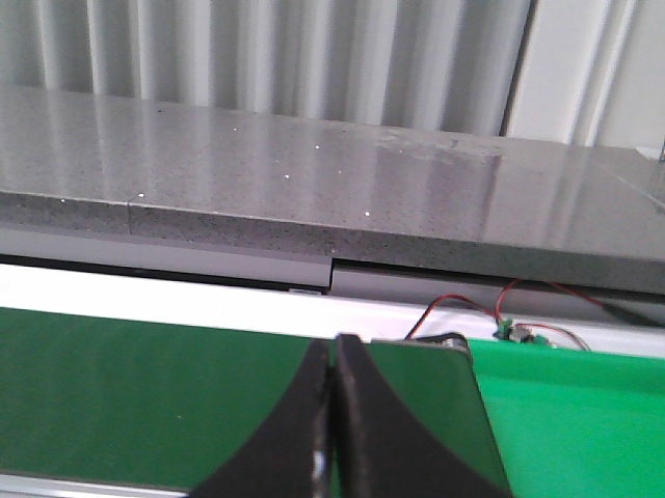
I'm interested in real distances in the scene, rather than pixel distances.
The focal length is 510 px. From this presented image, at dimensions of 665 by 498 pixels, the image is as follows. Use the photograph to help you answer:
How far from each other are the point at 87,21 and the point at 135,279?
28.26 inches

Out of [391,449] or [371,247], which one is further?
[371,247]

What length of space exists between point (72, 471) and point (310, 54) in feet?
2.979

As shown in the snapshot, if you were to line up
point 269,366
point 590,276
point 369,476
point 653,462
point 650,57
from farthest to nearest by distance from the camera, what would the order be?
1. point 650,57
2. point 590,276
3. point 653,462
4. point 269,366
5. point 369,476

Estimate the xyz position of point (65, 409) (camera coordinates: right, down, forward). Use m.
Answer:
(-0.160, 0.105, 0.315)

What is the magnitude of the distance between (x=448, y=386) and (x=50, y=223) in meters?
0.459

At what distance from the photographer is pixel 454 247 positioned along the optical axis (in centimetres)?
54.8

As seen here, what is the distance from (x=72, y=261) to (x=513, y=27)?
87.5 cm

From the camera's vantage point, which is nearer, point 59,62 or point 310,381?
point 310,381

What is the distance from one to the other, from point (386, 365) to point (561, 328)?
11.26 inches

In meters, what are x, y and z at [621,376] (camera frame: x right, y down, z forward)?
(0.264, 0.126, 0.466)

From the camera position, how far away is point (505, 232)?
575 millimetres

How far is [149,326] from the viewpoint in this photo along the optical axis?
1.303 feet

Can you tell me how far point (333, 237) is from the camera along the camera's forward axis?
0.553m

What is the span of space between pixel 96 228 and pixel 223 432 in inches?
13.78

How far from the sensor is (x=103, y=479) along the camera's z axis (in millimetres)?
271

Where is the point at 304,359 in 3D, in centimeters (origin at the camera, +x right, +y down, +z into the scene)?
(-0.5, 2.4, 10.0)

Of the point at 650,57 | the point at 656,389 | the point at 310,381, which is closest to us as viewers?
the point at 310,381

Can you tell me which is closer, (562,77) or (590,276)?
(590,276)

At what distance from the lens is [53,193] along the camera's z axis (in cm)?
56.7

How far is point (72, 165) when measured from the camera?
2.165 feet

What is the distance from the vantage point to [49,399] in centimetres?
32.0

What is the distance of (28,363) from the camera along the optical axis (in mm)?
349
